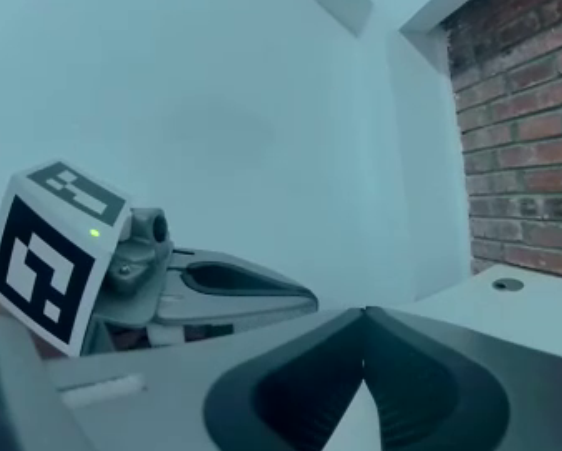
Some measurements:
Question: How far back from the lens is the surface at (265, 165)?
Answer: Approx. 63.5 centimetres.

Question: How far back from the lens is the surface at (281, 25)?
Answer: Approx. 59.7 centimetres.

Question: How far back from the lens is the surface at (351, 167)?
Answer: Approx. 64.8 centimetres.

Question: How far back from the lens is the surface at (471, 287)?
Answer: Approx. 41.8 centimetres.

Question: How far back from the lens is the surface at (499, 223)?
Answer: Approx. 44.2 centimetres.

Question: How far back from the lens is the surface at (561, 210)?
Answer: Approx. 28.2 centimetres.

